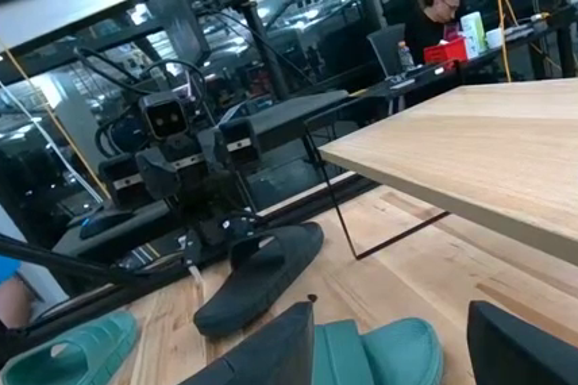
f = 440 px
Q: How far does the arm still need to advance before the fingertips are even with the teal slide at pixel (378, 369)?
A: about 170 mm
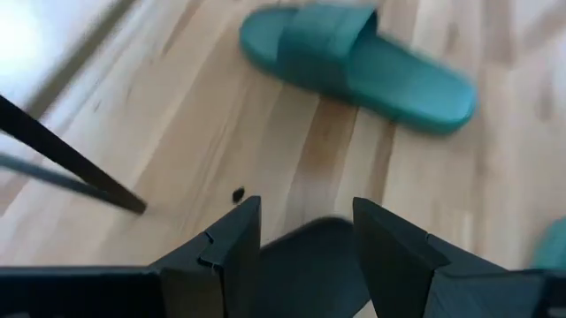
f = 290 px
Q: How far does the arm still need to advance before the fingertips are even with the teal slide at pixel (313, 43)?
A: about 212 mm
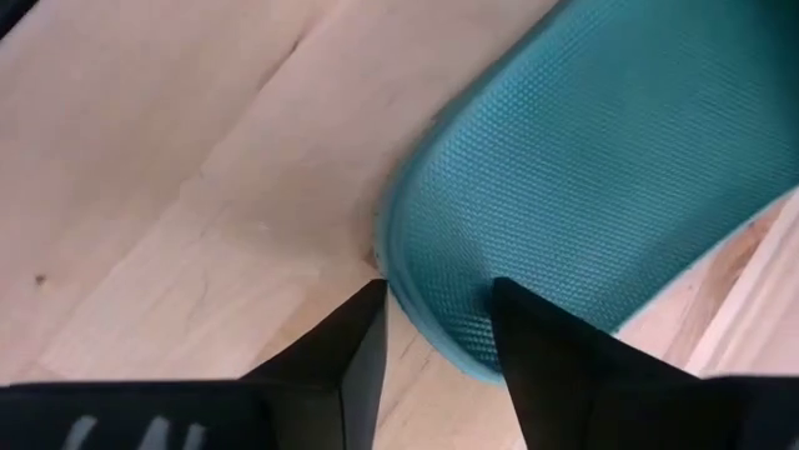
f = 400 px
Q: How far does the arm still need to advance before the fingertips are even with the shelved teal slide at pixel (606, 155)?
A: about 23 mm
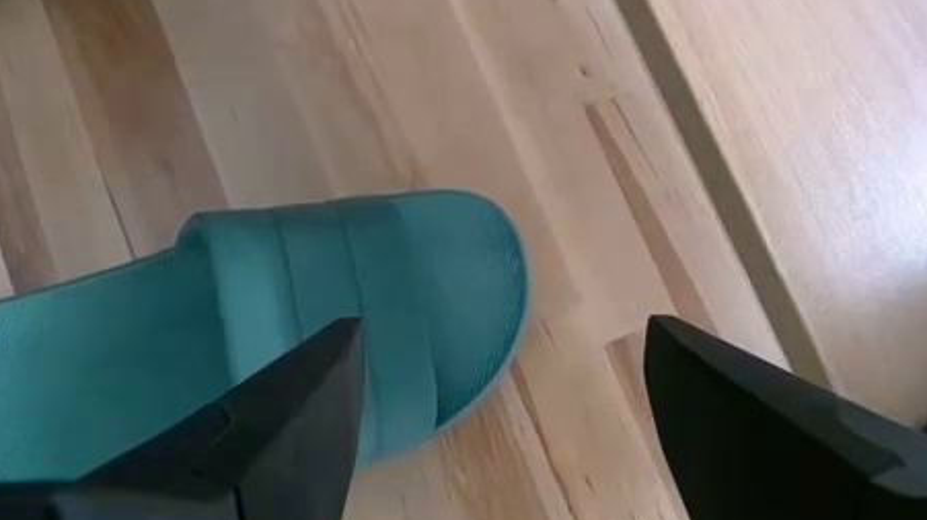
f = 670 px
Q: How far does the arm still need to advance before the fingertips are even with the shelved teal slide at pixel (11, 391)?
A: about 101 mm
